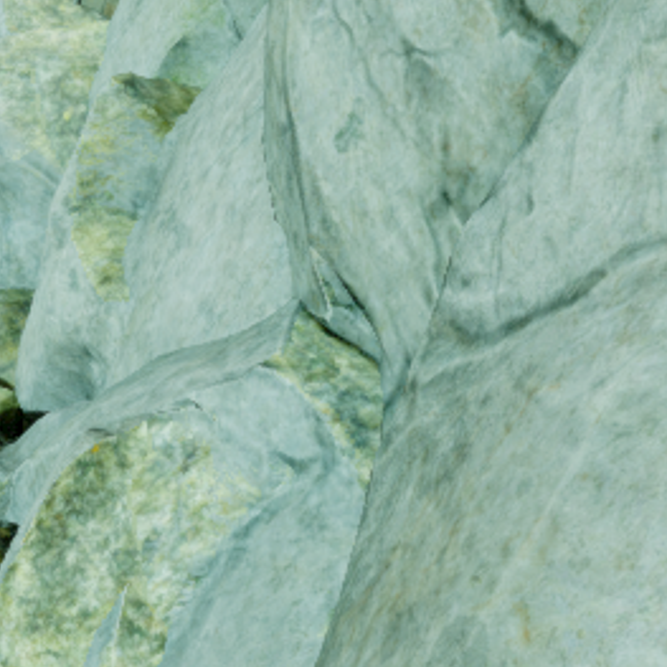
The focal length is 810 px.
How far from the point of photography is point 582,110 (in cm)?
175

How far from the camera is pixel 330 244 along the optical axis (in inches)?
129

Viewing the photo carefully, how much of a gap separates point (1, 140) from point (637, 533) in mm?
8218

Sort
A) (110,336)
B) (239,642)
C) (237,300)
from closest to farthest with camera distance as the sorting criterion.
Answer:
(239,642), (237,300), (110,336)

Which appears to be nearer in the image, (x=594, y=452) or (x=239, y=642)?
(x=594, y=452)

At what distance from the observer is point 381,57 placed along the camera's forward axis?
9.19 feet

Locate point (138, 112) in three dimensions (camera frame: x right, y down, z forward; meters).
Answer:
(-1.48, -1.68, 5.84)

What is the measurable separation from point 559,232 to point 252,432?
174cm

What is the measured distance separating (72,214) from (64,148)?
268 centimetres

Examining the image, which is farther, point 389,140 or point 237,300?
point 237,300

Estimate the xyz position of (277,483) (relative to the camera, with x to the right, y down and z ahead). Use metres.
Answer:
(-0.24, 0.56, 3.19)

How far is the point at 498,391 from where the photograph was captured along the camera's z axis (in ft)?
5.53

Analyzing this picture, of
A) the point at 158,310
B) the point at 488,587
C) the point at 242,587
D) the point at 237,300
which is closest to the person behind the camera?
the point at 488,587

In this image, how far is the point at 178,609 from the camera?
3.10 metres

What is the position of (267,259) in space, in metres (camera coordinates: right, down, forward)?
(-0.34, -0.37, 3.88)

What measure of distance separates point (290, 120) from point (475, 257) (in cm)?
154

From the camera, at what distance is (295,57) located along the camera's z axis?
10.5ft

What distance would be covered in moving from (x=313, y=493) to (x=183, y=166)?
2957 mm

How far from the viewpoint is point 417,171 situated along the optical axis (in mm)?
2766

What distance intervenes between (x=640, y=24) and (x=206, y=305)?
2.96 meters

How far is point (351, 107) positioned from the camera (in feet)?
9.79

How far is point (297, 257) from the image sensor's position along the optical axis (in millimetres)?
3616

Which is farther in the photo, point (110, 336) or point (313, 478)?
point (110, 336)
